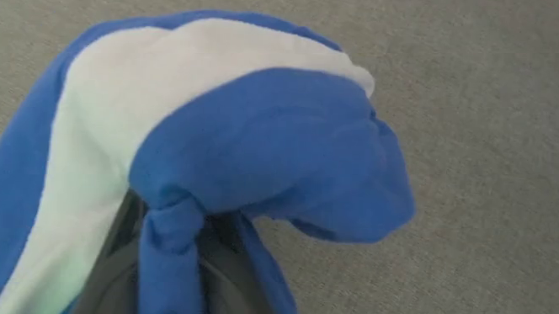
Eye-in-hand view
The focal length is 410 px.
[request] From the surface at [390, 70], how far is the surface at [326, 13] (meters)?
[reply] Straight line: 0.061 meters.
[request] Taking depth into account, what's the distance between the surface at [496, 274] and the surface at [517, 222] (meters)?
[reply] The distance is about 0.034 meters.
[request] Looking at this photo, what's the depth of the surface at [496, 274] (meters)?
[reply] Around 0.233 meters.
[request] What distance is the surface at [390, 70] from the camera at (meters)?
[reply] Roughly 0.279 meters.
[request] Distance between the surface at [532, 260] and the surface at [537, 306] please
Give it in meters.
[reply] Looks like 0.023 meters.
[request] Find the distance between the surface at [326, 13] and the camera. Give it in meters.
[reply] Looks like 0.297 meters.
